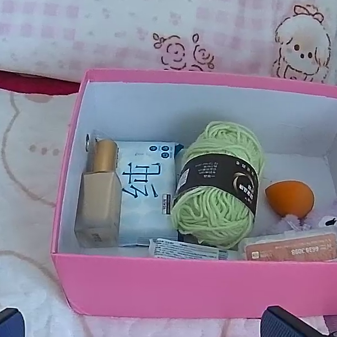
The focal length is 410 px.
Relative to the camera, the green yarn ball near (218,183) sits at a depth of 34.8 centimeters.
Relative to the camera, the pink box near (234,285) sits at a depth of 29.1 centimeters.
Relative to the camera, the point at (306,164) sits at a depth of 47.4 centimeters.
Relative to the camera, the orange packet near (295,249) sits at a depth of 33.2 centimeters.
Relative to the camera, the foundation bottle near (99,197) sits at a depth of 37.0 centimeters.
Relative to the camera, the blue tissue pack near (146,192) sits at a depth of 40.6 centimeters.
